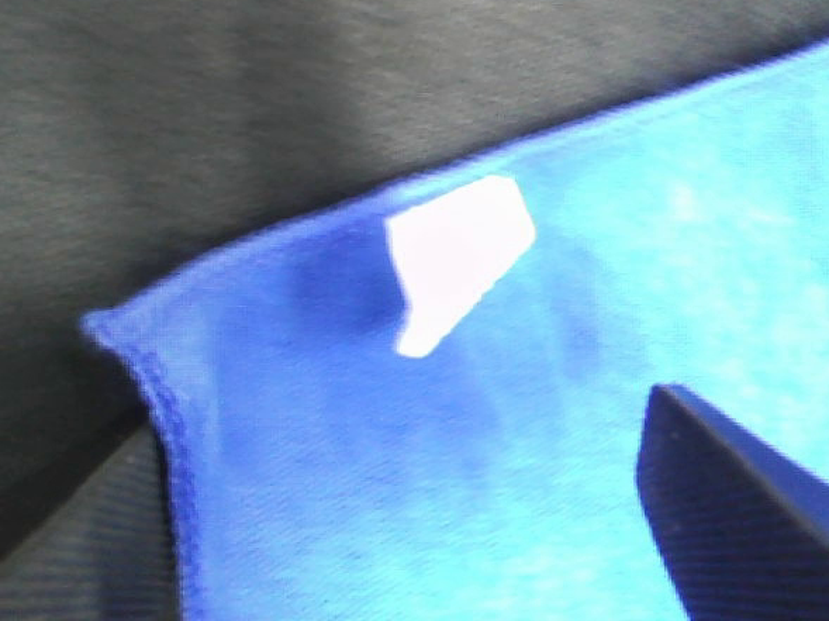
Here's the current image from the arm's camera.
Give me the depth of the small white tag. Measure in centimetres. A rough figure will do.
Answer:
14cm or so.
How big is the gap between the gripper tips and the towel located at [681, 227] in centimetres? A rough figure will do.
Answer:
That's about 7cm.
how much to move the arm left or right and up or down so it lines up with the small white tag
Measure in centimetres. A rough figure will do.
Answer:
Slide 1cm right and 2cm up.
